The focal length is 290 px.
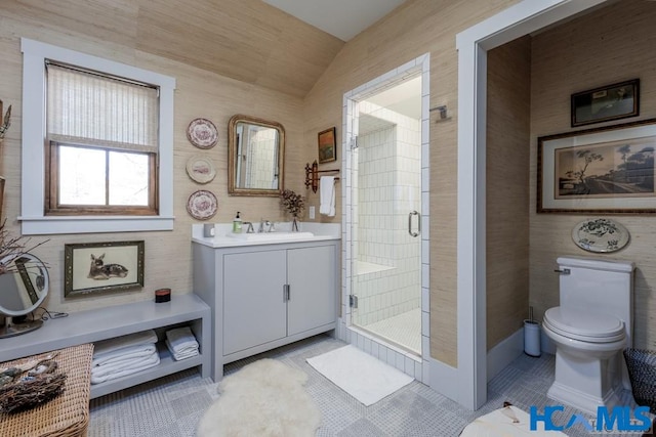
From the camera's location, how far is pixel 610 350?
165 centimetres

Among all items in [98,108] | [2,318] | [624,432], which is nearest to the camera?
[624,432]

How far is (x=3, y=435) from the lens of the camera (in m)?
0.97

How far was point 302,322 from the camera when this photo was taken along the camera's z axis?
246 cm

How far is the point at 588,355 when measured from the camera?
1.70m

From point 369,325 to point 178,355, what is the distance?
61.5 inches

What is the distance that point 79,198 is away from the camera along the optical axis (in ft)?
6.89

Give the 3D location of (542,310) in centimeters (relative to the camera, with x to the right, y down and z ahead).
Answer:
(184, 79, 246)

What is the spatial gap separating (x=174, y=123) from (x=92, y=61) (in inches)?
24.5

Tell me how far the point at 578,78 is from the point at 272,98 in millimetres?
2628

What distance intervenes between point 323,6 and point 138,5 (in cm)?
131

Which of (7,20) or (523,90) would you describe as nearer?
(7,20)

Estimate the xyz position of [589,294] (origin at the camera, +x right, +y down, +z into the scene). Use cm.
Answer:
(186, 54, 204)

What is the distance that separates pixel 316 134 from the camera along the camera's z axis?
9.68 feet

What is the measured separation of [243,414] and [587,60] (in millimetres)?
3461

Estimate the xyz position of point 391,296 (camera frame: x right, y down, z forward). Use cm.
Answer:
(63, 78, 286)

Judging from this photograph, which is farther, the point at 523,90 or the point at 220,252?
the point at 523,90

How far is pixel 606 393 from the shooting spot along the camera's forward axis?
5.68 feet

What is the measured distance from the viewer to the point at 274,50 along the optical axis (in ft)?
8.40

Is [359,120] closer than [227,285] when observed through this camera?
No

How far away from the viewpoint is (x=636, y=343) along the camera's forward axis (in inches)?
77.7

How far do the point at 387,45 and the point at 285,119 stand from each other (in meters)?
1.25

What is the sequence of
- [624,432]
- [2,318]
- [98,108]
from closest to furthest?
[624,432]
[2,318]
[98,108]
